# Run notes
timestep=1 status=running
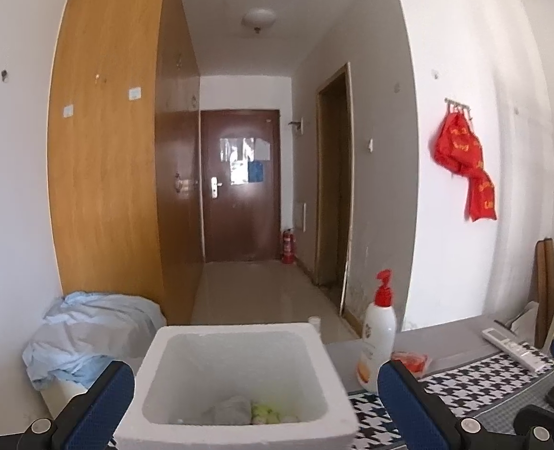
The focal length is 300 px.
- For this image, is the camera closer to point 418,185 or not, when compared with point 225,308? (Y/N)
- Y
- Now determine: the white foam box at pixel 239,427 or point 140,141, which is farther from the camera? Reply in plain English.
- In this photo, of the white foam box at pixel 239,427 and point 140,141, the more distant one is point 140,141.
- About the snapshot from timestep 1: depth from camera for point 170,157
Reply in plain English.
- As far as I can tell, point 170,157 is 1.64 metres from the camera.
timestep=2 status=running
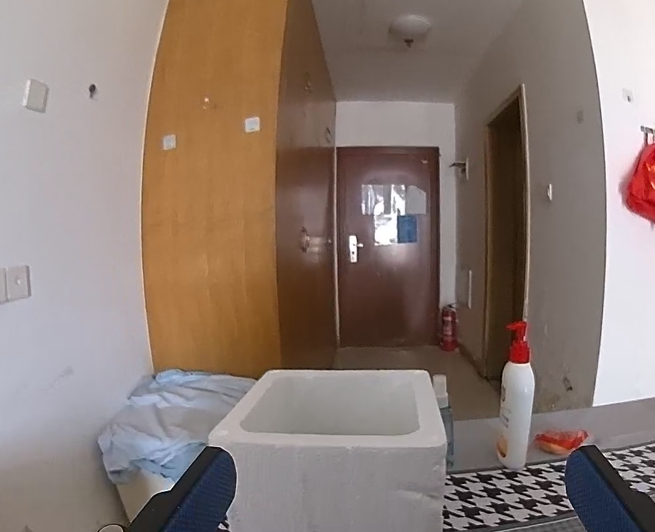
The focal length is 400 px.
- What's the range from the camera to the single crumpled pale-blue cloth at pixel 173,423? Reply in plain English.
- From where the picture was taken, the single crumpled pale-blue cloth at pixel 173,423 is about 1.17 metres away.
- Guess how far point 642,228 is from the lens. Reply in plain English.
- Point 642,228 appears at a camera distance of 1.23 metres.
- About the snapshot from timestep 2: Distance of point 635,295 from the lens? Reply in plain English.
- Measured from the camera, point 635,295 is 1.24 metres away.
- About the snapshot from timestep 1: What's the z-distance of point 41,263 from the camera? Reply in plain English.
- The scene depth at point 41,263 is 1.05 metres.
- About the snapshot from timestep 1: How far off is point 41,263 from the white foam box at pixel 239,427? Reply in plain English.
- distance from the white foam box at pixel 239,427 to point 41,263 is roughly 1.39 metres
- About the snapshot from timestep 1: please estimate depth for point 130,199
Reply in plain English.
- The scene depth at point 130,199 is 1.24 metres.
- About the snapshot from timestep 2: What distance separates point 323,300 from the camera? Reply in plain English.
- As far as I can tell, point 323,300 is 3.00 metres from the camera.
